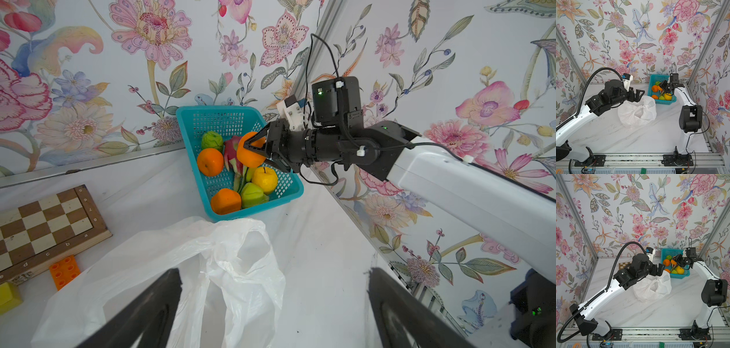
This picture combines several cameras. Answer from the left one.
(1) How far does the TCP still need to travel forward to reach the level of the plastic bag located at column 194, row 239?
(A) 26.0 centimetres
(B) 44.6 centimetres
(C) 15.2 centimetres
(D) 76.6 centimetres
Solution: C
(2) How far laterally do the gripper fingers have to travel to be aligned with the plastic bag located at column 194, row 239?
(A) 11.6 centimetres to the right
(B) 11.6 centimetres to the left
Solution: B
